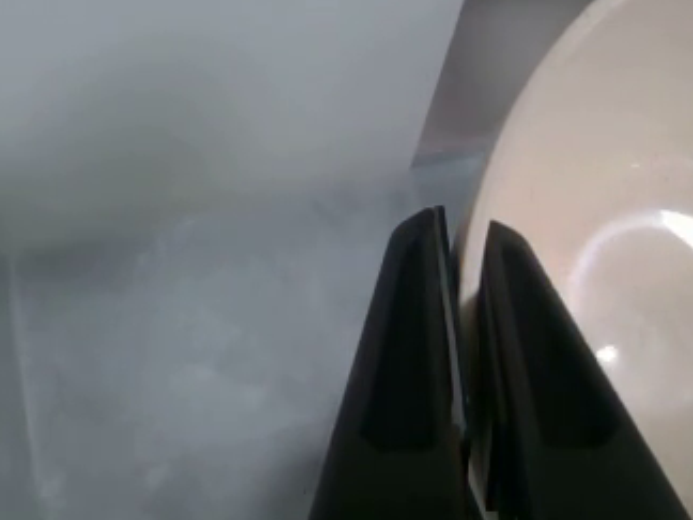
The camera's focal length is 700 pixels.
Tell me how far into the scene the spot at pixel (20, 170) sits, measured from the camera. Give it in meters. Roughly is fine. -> about 0.52 m
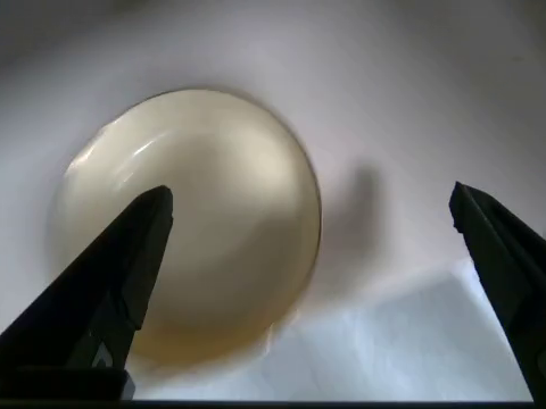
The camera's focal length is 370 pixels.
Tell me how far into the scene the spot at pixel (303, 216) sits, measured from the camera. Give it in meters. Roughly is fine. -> about 0.21 m
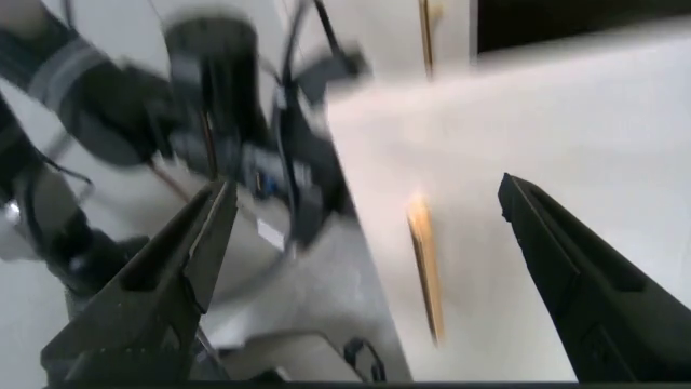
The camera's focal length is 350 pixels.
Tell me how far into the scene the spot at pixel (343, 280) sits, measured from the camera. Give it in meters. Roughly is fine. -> about 0.96 m
